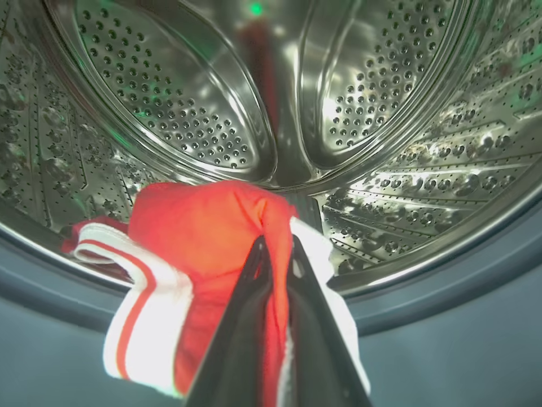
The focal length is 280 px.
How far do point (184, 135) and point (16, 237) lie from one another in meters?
0.311

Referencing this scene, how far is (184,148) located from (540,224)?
1.409ft

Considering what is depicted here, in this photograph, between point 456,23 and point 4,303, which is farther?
point 456,23

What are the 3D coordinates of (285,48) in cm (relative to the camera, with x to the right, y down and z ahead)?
(1.8, -19.0, 34.6)

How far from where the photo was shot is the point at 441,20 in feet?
1.074

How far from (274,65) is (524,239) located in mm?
328

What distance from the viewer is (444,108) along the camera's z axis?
0.347 meters

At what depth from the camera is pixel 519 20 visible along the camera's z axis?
261 millimetres

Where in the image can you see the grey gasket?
(479, 282)

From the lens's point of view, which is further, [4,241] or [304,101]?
[304,101]

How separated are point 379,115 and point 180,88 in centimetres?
28.6

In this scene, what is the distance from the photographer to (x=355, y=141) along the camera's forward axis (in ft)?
1.390

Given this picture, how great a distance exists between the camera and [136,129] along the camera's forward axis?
0.415 metres

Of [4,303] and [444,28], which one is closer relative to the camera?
[4,303]

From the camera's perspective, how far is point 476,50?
1.012ft

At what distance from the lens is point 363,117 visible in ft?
1.331

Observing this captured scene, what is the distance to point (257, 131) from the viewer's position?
1.382 feet

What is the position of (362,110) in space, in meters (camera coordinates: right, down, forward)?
(0.132, -0.134, 0.401)
